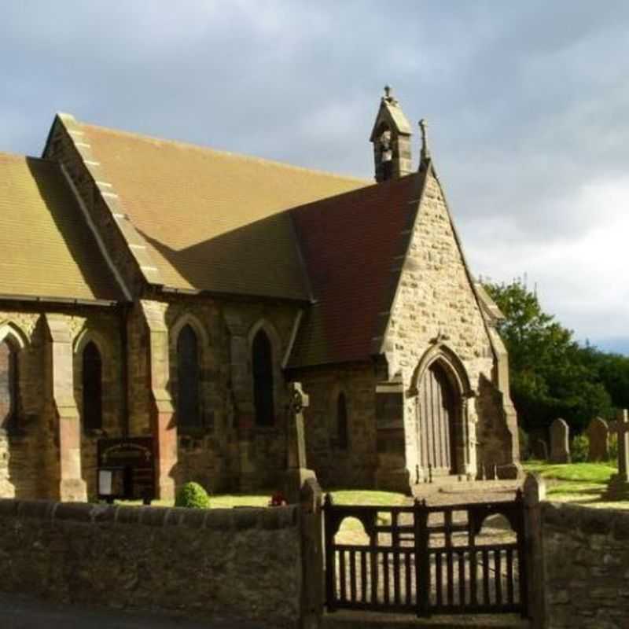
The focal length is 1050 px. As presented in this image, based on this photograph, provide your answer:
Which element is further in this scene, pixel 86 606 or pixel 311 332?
pixel 311 332

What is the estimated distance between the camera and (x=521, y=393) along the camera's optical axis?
185 ft

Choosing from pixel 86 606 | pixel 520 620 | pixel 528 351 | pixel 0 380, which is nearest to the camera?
pixel 520 620

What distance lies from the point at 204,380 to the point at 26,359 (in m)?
4.79

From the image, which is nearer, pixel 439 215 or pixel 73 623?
pixel 73 623

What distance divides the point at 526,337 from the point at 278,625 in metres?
49.5

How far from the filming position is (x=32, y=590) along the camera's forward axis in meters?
13.9

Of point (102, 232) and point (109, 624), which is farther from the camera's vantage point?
point (102, 232)

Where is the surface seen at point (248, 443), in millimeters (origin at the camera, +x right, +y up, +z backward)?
(-1737, -3400, -27656)

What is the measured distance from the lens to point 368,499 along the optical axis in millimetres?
23703

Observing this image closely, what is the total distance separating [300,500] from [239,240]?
19538 mm

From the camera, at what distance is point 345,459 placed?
27.3 metres

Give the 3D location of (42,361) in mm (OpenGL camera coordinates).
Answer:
(-6620, -1137, -25406)

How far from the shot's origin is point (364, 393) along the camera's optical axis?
26.8 metres

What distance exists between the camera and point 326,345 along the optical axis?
28.1 m

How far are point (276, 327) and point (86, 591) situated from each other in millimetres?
16379

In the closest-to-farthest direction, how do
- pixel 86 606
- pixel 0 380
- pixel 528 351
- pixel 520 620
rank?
1. pixel 520 620
2. pixel 86 606
3. pixel 0 380
4. pixel 528 351

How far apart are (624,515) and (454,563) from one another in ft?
11.2

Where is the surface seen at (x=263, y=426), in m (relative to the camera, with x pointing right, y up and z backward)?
(-1.39, -3.06, -28.58)

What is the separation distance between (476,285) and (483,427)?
185 inches

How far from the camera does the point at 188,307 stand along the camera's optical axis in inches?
1087

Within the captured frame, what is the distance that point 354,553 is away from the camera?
11.6 meters

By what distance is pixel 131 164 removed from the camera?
30.9 m
